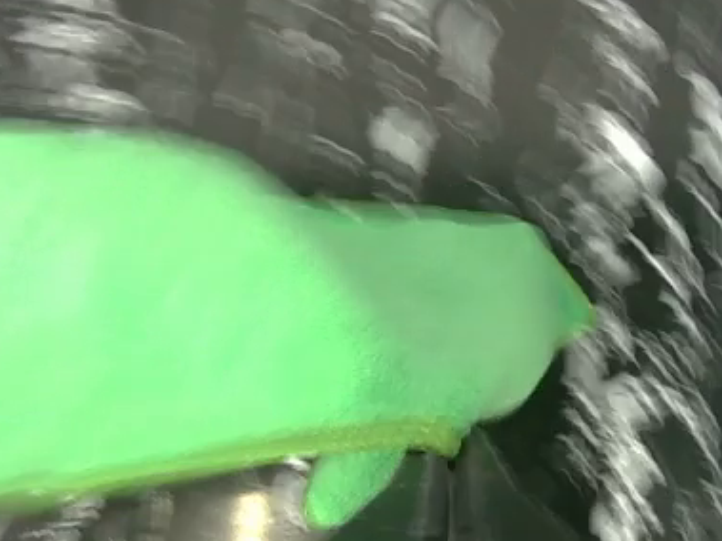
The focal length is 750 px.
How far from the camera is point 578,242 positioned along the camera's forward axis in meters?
0.404

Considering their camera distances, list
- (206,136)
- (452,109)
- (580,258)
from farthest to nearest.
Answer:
(206,136)
(452,109)
(580,258)

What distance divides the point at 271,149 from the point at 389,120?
0.072 m

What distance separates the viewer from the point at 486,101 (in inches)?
17.20

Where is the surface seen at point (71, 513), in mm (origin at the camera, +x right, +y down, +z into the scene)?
(-162, 137, 429)

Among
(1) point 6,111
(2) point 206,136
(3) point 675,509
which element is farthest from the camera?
(1) point 6,111

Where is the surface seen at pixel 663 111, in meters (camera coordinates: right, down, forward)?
(0.171, -0.090, 0.412)

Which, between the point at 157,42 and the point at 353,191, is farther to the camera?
the point at 157,42

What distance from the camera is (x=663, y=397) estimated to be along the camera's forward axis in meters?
0.373

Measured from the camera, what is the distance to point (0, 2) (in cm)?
52.7

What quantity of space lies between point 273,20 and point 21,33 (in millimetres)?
165

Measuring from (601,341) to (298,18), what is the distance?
0.267 m

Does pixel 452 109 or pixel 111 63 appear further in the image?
pixel 111 63

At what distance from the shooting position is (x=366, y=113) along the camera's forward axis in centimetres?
45.1

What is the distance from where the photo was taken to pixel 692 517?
0.354 metres

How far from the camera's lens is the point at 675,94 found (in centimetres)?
41.3

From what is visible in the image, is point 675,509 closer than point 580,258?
Yes

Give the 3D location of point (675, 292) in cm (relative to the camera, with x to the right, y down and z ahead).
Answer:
(16.9, 1.1, 38.5)

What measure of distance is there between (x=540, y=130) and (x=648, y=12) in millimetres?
95

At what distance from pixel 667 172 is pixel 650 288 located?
0.220 feet

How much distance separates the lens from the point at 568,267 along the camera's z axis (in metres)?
0.401

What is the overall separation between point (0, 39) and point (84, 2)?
5.9cm

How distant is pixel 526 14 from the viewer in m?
0.445
